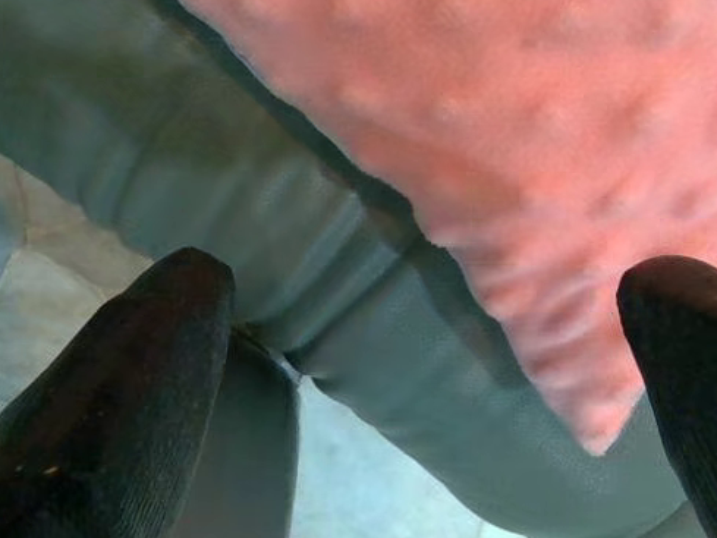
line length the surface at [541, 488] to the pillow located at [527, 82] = 17 centimeters
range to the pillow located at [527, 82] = 11 centimeters
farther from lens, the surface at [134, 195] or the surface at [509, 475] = the surface at [509, 475]
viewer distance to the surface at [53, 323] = 67 centimeters
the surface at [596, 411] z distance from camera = 18 centimeters
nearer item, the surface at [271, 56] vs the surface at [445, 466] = the surface at [271, 56]
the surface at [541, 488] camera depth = 23 centimeters
